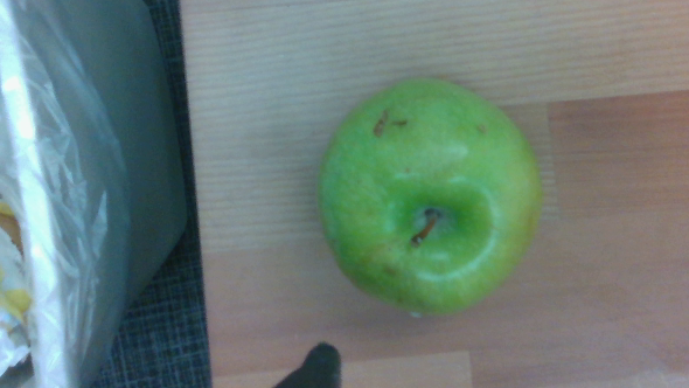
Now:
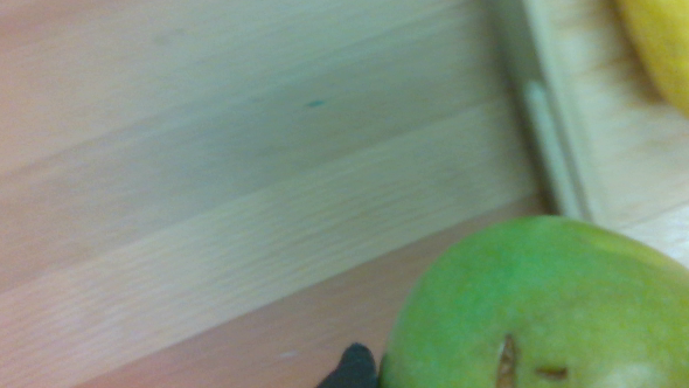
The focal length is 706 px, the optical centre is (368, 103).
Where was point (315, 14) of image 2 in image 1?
out of view
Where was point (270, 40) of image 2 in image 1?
out of view
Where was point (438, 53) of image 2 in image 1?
out of view
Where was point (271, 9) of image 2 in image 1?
out of view
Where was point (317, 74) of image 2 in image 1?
out of view
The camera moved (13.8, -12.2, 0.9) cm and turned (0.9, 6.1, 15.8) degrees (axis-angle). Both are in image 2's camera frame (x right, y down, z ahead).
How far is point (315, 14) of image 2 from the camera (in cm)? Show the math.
Same point in image 1: out of view, so can't triangulate
Depth by eye ~ 29.4 cm
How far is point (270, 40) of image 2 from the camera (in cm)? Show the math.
Same point in image 1: out of view, so can't triangulate
Depth by eye ~ 29.1 cm
